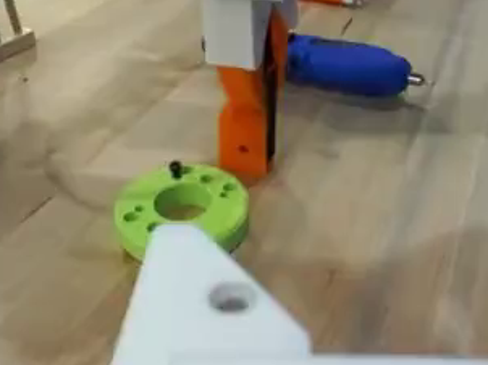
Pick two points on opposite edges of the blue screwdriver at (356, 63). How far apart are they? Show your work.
Actual size ~ 4.4 cm
Edges: (352, 92), (359, 44)
Size in the image = sqrt((359 - 352)**2 + (92 - 44)**2) = 49 px
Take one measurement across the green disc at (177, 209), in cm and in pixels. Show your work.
Actual size ~ 8.7 cm
Edges: (114, 215), (248, 203)
Size in the image = sqrt((248 - 114)**2 + (215 - 203)**2) = 135 px
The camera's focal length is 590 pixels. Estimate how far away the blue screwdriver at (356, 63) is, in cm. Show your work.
Distance from the camera = focal length * actual size / size in the image = 590 * 4.4 / 49 = 53.0 cm
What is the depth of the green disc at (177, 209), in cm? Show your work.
Distance from the camera = focal length * actual size / size in the image = 590 * 8.7 / 135 = 38.0 cm
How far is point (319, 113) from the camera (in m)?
0.53
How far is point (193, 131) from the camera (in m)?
0.50
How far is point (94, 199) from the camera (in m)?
0.42
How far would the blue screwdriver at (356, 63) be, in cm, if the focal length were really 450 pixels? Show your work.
Distance from the camera = focal length * actual size / size in the image = 450 * 4.4 / 49 = 40.4 cm
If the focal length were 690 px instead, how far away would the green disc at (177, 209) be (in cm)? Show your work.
Distance from the camera = focal length * actual size / size in the image = 690 * 8.7 / 135 = 44.5 cm
